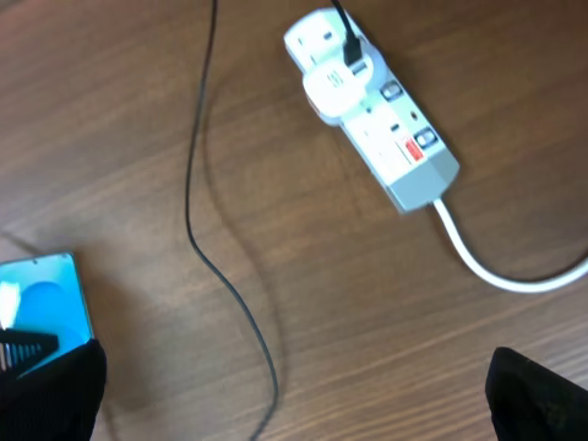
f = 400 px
Up-down offset from the TCP line to the socket, per the wrist camera?

1.6 centimetres up

How far forward must the end effector still travel before its fingertips come level with the charger?
1) 57.2 centimetres
2) 29.8 centimetres

2

Quick one: lateral offset from the jaws to the phone?
1) 26.0 centimetres to the right
2) 26.0 centimetres to the left

2

Relative to the hand, does the charger fall on the left or right?
1) right
2) left

2

How far ahead of the fingertips is the phone, measured along the gripper's pointing direction?
1) 25.8 centimetres
2) 51.6 centimetres
3) 12.9 centimetres
4) 6.4 centimetres

1

From the camera, how far is the socket?
1) 79.4 centimetres
2) 173.4 centimetres
3) 36.3 centimetres
4) 16.6 centimetres

3

